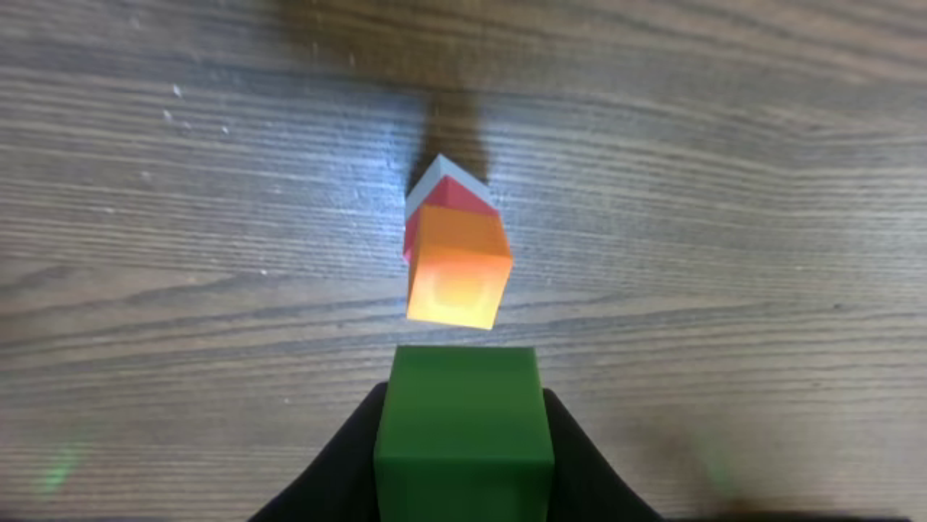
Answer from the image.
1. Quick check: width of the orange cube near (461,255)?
2.8 centimetres.
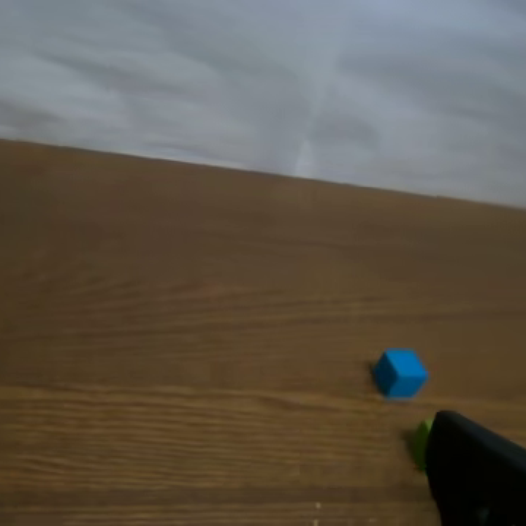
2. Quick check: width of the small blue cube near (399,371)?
3.7 centimetres.
